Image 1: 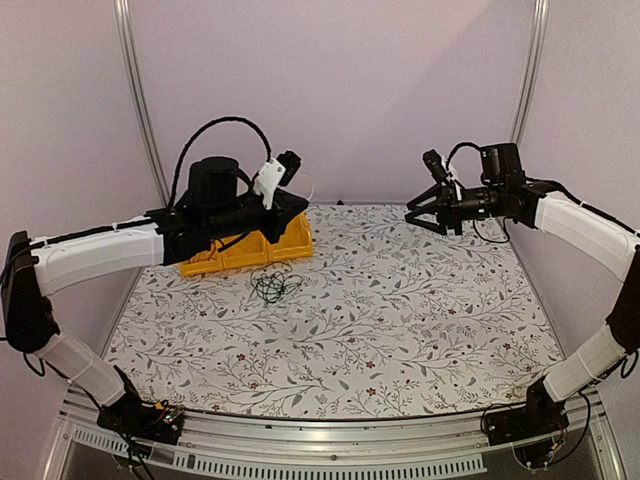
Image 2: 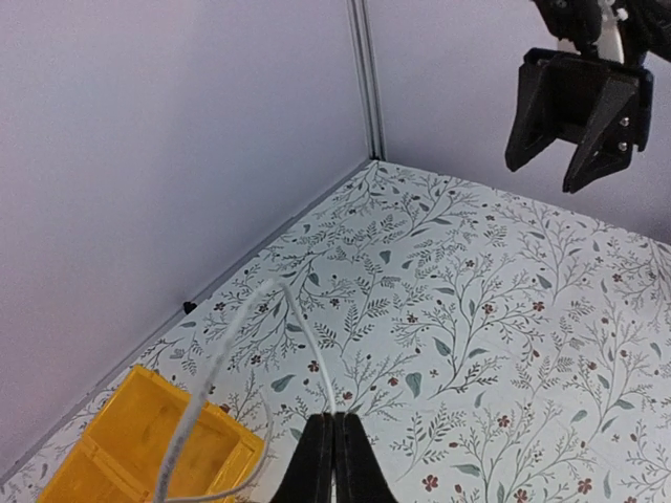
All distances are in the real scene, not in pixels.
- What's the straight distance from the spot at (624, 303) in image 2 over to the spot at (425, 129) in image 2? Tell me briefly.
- ~541 millimetres
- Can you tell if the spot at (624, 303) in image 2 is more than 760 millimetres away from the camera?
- no
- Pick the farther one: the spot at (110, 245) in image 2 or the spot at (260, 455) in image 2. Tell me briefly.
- That's the spot at (110, 245) in image 2.
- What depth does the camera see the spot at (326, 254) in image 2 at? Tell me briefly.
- Depth: 591 millimetres.
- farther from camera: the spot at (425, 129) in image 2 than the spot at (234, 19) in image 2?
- yes
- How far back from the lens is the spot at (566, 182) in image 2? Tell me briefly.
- Estimated at 177 millimetres.
